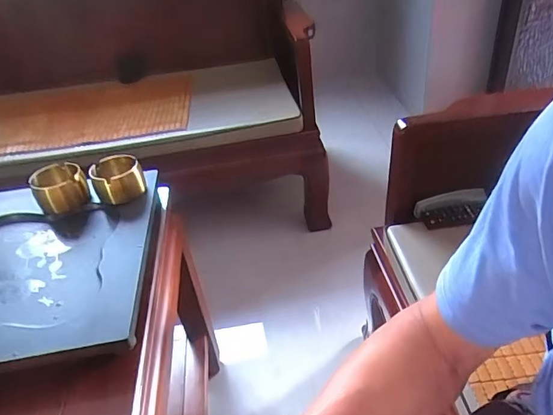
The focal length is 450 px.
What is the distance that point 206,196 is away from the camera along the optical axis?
1.360 m

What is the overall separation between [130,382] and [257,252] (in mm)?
880

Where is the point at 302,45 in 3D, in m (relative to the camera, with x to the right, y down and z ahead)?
(0.072, -0.439, 1.213)

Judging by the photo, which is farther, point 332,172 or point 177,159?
point 332,172

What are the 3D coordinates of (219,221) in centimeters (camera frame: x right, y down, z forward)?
(-17.4, 4.2, 140.6)

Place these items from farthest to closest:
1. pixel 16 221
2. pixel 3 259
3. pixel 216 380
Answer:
pixel 216 380, pixel 16 221, pixel 3 259

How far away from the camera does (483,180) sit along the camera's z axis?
0.846 meters

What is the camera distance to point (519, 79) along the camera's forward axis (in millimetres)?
1646

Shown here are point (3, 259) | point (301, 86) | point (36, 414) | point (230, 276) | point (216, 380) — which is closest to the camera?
point (36, 414)

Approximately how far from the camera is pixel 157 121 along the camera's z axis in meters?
1.297

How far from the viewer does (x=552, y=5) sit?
1464 millimetres

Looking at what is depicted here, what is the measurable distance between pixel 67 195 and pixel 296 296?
2.818 feet

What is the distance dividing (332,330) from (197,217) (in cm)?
52.5

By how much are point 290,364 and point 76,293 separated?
2.344 feet

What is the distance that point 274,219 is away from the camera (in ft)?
4.766

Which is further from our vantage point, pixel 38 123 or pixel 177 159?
pixel 38 123

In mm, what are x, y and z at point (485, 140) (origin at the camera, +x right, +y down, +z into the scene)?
(377, -121, 781)

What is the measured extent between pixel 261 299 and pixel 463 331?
43.59 inches

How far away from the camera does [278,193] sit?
1.399 metres

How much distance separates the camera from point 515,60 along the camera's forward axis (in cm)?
159.8

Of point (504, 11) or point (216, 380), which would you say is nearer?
point (216, 380)

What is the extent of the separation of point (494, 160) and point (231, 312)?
2.929 feet

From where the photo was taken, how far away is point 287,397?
1.077m
